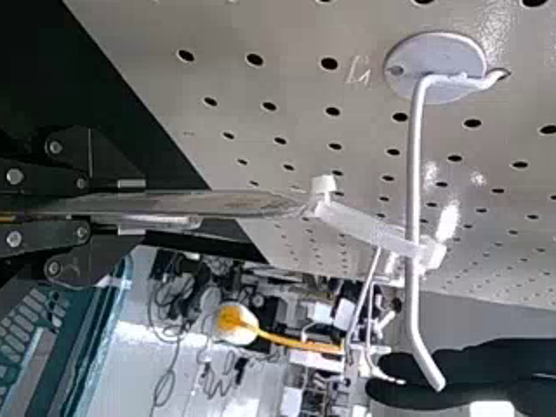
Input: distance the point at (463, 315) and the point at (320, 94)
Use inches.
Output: Straight-line distance, the point at (463, 315) to the point at (320, 94): 57 inches.
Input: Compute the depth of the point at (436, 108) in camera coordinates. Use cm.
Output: Relative to the camera, the point at (436, 108) sits at a depth of 15 centimeters.
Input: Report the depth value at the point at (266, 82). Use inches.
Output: From the lens, the point at (266, 82) is about 6 inches away.
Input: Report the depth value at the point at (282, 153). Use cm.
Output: The point at (282, 153) has a depth from the camera of 21 centimeters.
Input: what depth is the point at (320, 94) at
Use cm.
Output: The estimated depth of the point at (320, 94) from the camera is 16 centimeters.
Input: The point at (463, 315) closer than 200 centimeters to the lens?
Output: Yes
